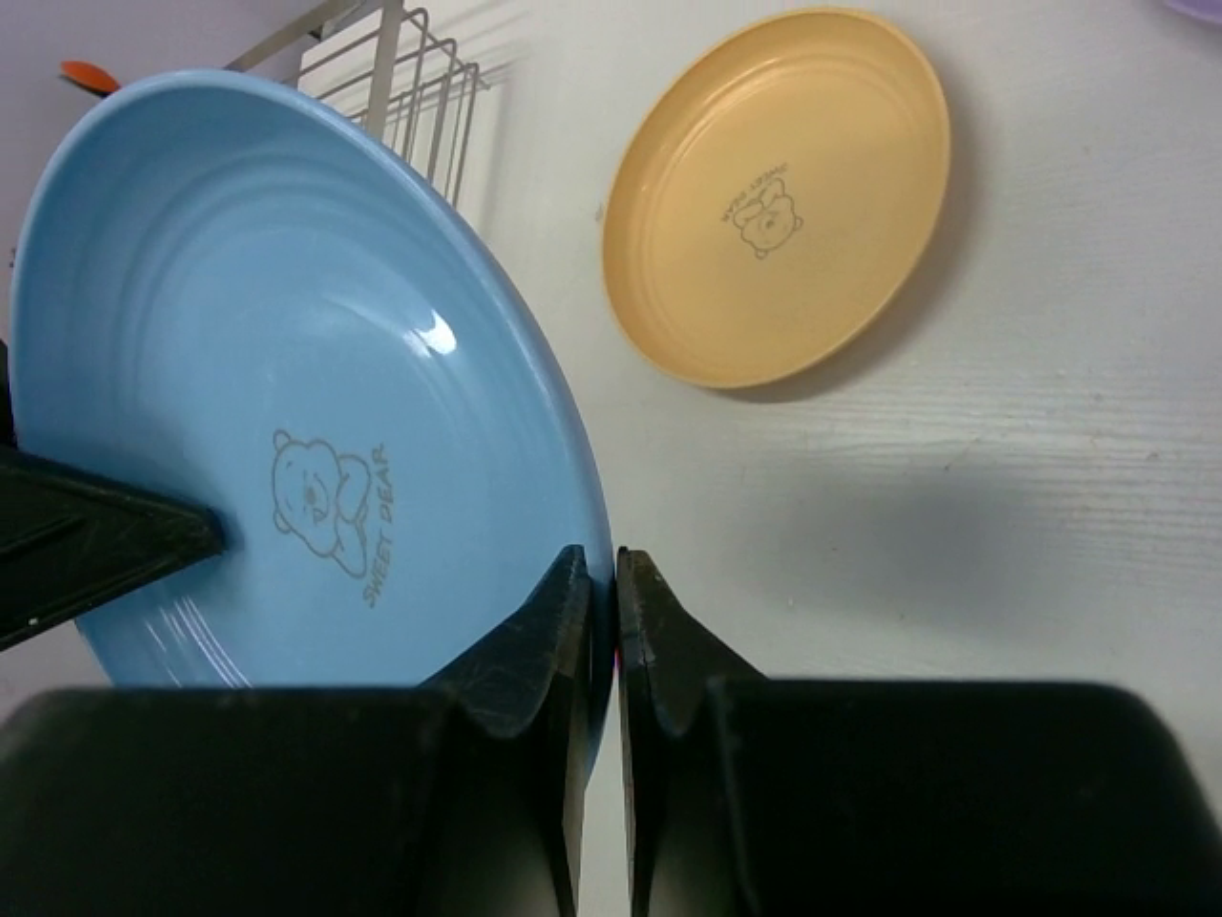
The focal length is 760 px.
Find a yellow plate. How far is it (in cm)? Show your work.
Location: (774, 191)
Endpoints: (634, 341), (921, 53)
Apparent size = √((921 - 634)² + (341 - 53)²) = 407 px
Real size ≈ 19.4 cm
Distance from the camera = focal length · real size / apparent size = 760 · 19.4 / 407 = 36.2 cm
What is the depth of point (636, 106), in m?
0.480
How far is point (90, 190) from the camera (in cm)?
17.6
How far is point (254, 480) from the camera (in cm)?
20.5
